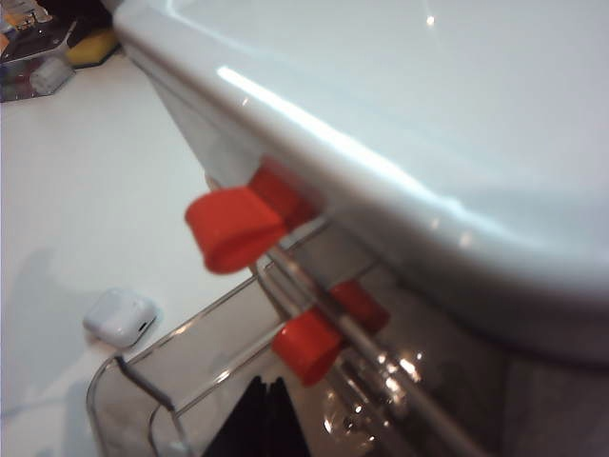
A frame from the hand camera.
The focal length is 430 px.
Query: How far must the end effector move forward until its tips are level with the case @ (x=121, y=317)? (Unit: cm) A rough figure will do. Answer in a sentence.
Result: The approach-axis offset between the TCP and the case @ (x=121, y=317) is 20 centimetres.
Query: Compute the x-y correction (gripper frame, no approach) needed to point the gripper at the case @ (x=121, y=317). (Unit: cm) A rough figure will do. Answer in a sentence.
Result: To line the gripper up with the case @ (x=121, y=317) in its own frame, it should move 15 centimetres left and 16 centimetres down.
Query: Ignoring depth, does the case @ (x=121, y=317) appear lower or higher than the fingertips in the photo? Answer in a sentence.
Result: In the photo, the case @ (x=121, y=317) appears higher than the fingertips.
